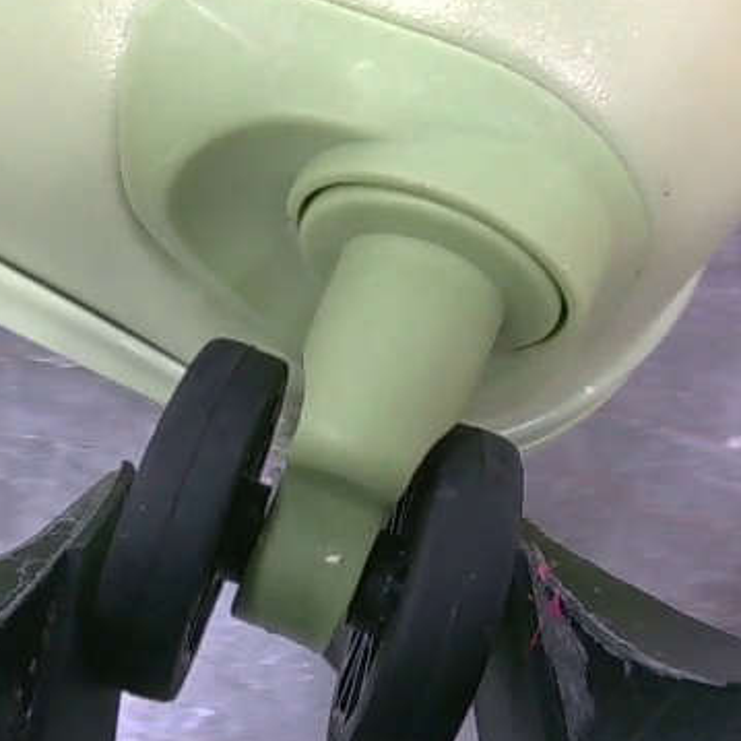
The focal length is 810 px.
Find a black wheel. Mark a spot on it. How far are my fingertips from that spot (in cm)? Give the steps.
Where the fingertips would meet: pixel (299, 501), depth ≈ 14.9 cm
Black wheel: pixel (430, 601), depth ≈ 10.0 cm
Ahead = object depth − fingertip depth = 10.0 − 14.9 = -4.9 cm
Right of the fingertips ≈ 1.7 cm
Down from the fingertips ≈ 0.6 cm
Total distance = √(ahead² + right² + down²) = √((-4.9)² + 1.7² + 0.6²) = 5.2 cm
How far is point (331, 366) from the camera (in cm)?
10.6
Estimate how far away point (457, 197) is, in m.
0.099
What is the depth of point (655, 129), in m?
0.099
